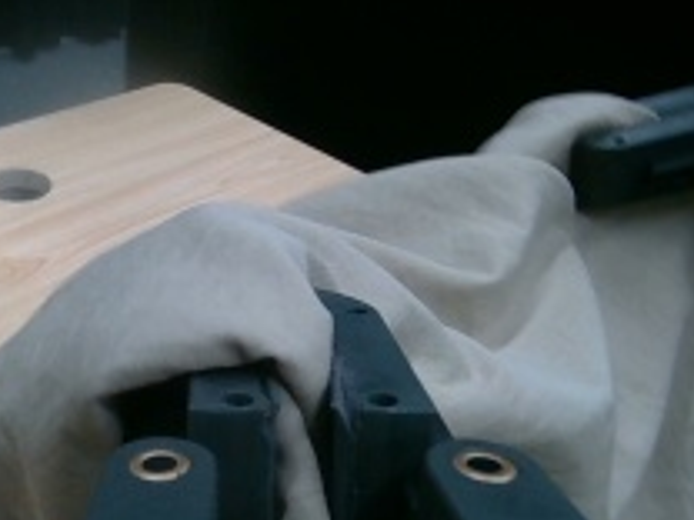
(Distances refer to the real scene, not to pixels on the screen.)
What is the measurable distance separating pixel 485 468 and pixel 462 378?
61 mm

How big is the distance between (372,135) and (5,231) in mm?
855

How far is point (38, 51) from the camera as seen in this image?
234.0 cm

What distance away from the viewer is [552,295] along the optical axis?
0.604 feet

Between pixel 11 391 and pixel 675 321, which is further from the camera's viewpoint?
pixel 675 321

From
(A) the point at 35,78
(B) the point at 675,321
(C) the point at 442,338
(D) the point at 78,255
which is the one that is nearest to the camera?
(C) the point at 442,338

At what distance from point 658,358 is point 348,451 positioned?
178 millimetres

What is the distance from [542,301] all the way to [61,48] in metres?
2.563

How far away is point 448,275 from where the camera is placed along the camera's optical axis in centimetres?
16.3

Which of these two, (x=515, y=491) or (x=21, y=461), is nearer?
(x=515, y=491)

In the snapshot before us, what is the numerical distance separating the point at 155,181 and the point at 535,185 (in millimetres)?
419

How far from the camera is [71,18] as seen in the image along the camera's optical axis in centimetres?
238.1

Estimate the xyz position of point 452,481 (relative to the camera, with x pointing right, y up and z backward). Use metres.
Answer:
(0.010, -0.021, -0.071)

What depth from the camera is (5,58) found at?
2250 mm

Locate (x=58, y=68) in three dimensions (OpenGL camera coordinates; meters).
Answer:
(-0.936, 0.630, -2.274)

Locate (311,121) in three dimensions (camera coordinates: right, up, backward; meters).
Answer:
(-0.067, 0.243, -1.307)

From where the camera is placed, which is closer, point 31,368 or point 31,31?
point 31,368

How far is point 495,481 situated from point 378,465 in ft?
0.045

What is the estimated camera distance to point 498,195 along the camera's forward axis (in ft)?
0.605

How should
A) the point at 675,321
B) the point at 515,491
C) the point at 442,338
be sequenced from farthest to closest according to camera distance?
the point at 675,321 → the point at 442,338 → the point at 515,491

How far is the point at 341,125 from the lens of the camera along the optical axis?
4.196ft

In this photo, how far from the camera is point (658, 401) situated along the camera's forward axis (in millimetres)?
228

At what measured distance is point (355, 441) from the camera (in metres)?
0.080
